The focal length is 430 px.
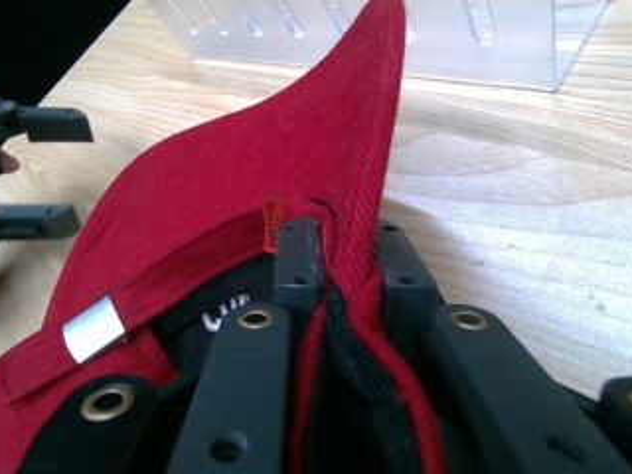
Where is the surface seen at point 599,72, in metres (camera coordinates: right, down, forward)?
(0.124, -0.072, 0.190)

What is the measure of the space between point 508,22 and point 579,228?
0.284 feet

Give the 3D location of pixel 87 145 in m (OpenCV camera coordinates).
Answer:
(-0.208, -0.084, 0.377)

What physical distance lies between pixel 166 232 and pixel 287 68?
0.482 feet

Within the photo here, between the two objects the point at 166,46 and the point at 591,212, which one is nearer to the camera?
the point at 591,212

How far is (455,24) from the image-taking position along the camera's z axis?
189mm

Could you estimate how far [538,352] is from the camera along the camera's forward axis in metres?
0.148

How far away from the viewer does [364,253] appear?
86mm

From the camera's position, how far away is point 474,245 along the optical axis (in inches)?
6.93

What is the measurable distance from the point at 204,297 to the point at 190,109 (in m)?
0.195

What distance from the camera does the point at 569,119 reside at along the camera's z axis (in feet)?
0.609

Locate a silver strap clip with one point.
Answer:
[93,328]

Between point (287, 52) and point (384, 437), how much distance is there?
0.273 metres

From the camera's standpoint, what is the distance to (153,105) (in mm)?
359

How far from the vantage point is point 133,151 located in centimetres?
33.5

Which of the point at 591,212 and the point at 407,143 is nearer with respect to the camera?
the point at 591,212

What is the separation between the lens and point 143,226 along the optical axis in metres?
0.244

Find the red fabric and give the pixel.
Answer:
[279,157]

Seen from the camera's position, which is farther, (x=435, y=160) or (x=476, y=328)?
(x=435, y=160)
